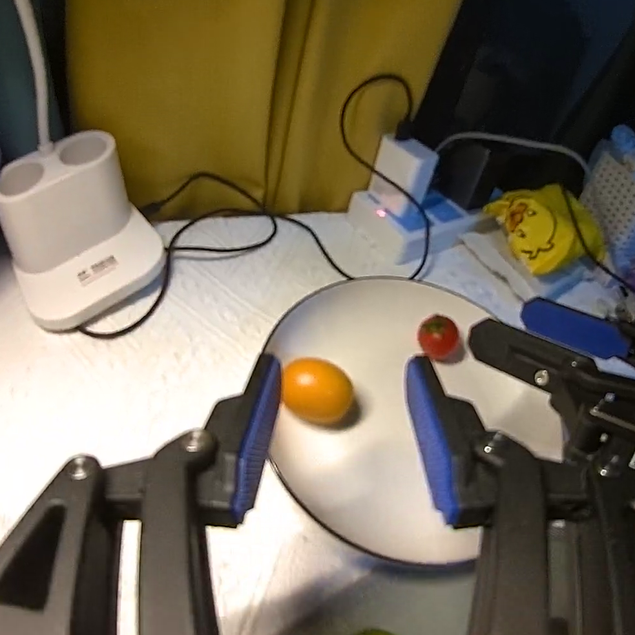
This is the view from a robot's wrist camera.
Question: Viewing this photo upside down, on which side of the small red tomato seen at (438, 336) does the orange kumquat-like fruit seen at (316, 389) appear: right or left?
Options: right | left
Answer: right

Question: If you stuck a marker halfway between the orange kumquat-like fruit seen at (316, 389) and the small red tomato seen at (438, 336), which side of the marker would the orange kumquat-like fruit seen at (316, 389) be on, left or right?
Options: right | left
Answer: left

